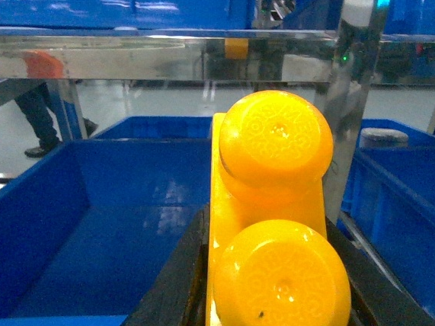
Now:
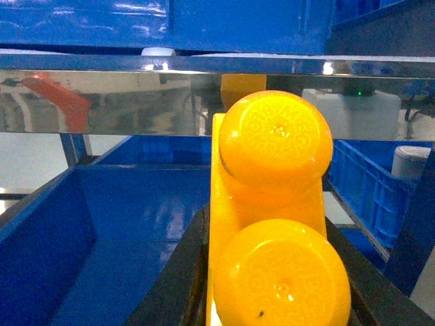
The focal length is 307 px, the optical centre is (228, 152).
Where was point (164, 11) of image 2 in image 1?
[128, 2]
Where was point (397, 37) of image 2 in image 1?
[316, 22]
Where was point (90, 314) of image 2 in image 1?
[83, 259]
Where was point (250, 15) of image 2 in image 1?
[191, 4]
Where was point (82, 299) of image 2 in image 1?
[77, 249]
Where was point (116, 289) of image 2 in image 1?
[105, 242]
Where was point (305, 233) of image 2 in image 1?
on the gripper
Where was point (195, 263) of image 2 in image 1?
on the gripper
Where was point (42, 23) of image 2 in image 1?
[41, 11]
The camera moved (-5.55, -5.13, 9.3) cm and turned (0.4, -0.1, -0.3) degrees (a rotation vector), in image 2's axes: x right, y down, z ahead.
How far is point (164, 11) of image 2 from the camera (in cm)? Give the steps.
Match in image 1: (128, 2)
Lens distortion: small
Without the rotation = (128, 2) rotated by (-0.4, 0.1, 0.3) degrees = (130, 4)
Shift in x = 130 - 164 = -34 px
Pixels from centre = 130 - 228 = -98 px
Depth = (focal length * move right - pixels from centre * move ahead) / shift = (307 * (-5.55) - (-98) * 9.3) / (-34) = (-1703.85 - (-911.4)) / (-34) = -792.45 / (-34) = 23.3 cm
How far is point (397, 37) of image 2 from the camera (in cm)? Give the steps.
Match in image 1: (316, 22)
Lens distortion: small
Without the rotation = (316, 22) rotated by (-0.4, 0.1, 0.3) degrees = (317, 25)
Shift in x = 317 - 397 = -80 px
Pixels from centre = 317 - 228 = 89 px
Depth = (focal length * move right - pixels from centre * move ahead) / shift = (307 * (-5.55) - 89 * 9.3) / (-80) = (-1703.85 - 827.7) / (-80) = -2531.55 / (-80) = 31.6 cm
